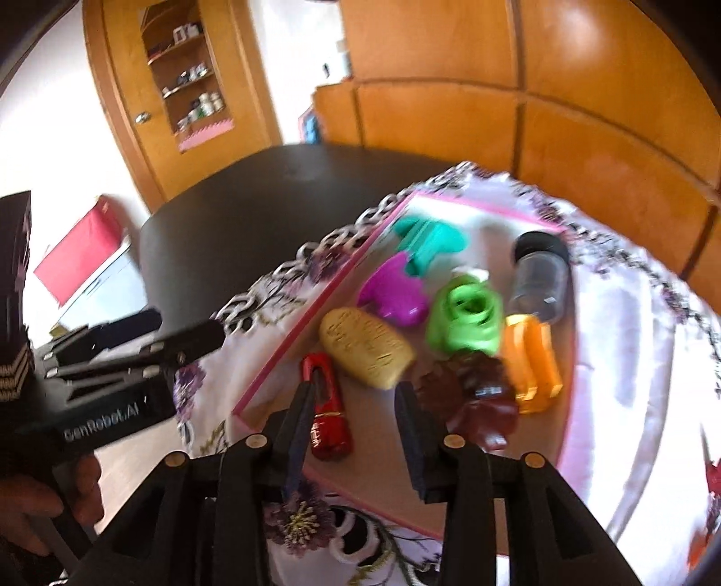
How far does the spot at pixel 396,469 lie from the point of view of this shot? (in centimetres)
14.5 centimetres
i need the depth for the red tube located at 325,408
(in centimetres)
15.6 centimetres
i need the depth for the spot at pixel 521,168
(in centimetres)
37.0 centimetres
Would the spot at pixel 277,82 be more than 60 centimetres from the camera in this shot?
yes
